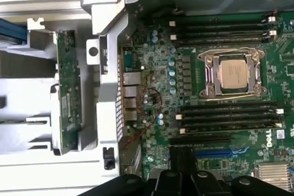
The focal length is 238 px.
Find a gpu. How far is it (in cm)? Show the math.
Position in the image: (67, 92)
Endpoints: (67, 30), (71, 149)
Size in the image = sqrt((71 - 67)**2 + (149 - 30)**2) = 119 px
Physical size ~ 16.4 cm
Distance from the camera = focal length * physical size / size in the image = 238 * 16.4 / 119 = 32.8 cm
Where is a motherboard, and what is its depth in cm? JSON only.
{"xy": [293, 56], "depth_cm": 36.0}
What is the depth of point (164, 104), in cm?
35.9
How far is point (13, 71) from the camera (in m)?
0.262
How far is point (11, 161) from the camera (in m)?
0.374
